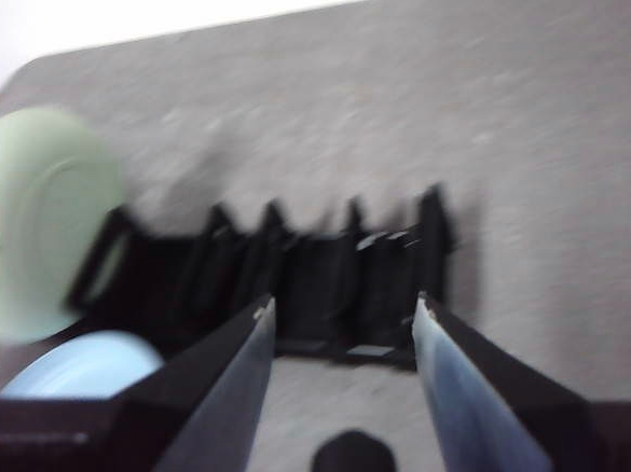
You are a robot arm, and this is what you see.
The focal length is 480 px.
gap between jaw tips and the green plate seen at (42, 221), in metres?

0.366 metres.

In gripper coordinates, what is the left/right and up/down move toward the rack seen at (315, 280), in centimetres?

Left: 2.6 centimetres and down: 13.4 centimetres.

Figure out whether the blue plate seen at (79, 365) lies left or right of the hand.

Left.

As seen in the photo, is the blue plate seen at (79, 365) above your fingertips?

Nope.

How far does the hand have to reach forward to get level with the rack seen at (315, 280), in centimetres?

25.5 centimetres.

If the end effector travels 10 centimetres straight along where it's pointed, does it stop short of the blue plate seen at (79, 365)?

Yep.

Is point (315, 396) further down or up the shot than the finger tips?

Down.

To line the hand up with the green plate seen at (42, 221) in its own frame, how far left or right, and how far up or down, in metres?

Left: 0.249 metres and down: 0.079 metres.

